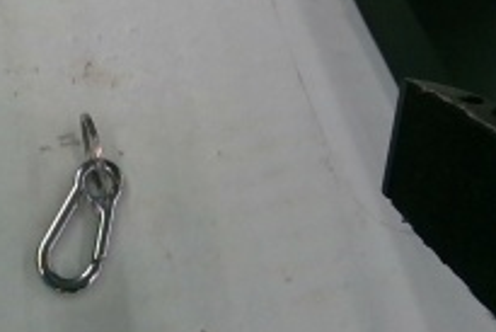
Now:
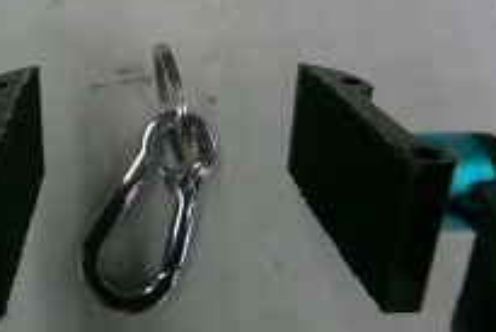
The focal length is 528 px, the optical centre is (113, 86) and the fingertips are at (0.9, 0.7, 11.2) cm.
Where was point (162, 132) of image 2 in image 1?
[88, 173]
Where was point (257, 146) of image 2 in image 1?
[154, 182]
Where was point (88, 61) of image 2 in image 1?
[37, 132]
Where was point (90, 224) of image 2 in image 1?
[45, 236]
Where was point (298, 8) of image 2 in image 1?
[174, 92]
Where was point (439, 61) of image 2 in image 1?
[263, 121]
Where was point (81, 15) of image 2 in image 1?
[31, 102]
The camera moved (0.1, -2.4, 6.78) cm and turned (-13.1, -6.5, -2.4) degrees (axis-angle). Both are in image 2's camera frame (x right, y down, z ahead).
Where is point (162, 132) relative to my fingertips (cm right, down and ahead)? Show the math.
In image 1: (88, 173)
Lens distortion: small
Corrected for the turn = (88, 173) rotated by (13.1, 6.5, 2.4) degrees = (147, 52)
Parallax in y = 52 - 132 = -80 px
Pixels from centre = 52 - 86 = -34 px
Depth = (focal length * move down - pixels from centre * move ahead) / parallax = (528 * (-2.4) - (-34) * 6.78) / (-80) = (-1267.2 - (-230.52)) / (-80) = -1036.68 / (-80) = 13.0 cm
Right of the camera = (x - centre x) * depth / focal length = (162 - 113) * 13.0 / 528 = 1.2 cm
Down from the camera = (y - centre y) * depth / focal length = (132 - 86) * 13.0 / 528 = 1.1 cm
From the fingertips = (right, down, depth) - fingertips = (1.2, 1.1, 13.0) - (0.9, 0.7, 11.2) = (0.3, 0.4, 1.8) cm
Would the fingertips close on that exact spot? no
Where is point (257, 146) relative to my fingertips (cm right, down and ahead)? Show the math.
In image 1: (154, 182)
Lens distortion: small
Corrected for the turn = (154, 182) rotated by (13.1, 6.5, 2.4) degrees = (213, 64)
Parallax in y = 64 - 146 = -82 px
Pixels from centre = 64 - 86 = -22 px
Depth = (focal length * move down - pixels from centre * move ahead) / parallax = (528 * (-2.4) - (-22) * 6.78) / (-82) = (-1267.2 - (-149.16)) / (-82) = -1118.04 / (-82) = 13.6 cm
Right of the camera = (x - centre x) * depth / focal length = (257 - 113) * 13.6 / 528 = 3.7 cm
Down from the camera = (y - centre y) * depth / focal length = (146 - 86) * 13.6 / 528 = 1.5 cm
From the fingertips = (right, down, depth) - fingertips = (3.7, 1.5, 13.6) - (0.9, 0.7, 11.2) = (2.8, 0.8, 2.4) cm
Would the fingertips close on that exact spot? no
